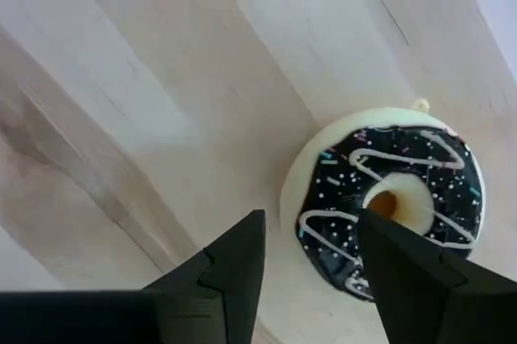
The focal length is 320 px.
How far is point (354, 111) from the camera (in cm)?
14.0
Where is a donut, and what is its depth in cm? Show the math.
Position in the image: (386, 161)
Endpoints: (296, 237), (473, 156)
Size in the image = √((473 − 296)² + (237 − 156)²) = 195 px
True size ≈ 7.5 cm
Depth = focal length × true size / size in the image = 320 × 7.5 / 195 = 12.3 cm
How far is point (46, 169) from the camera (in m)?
0.128
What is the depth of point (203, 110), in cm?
13.2
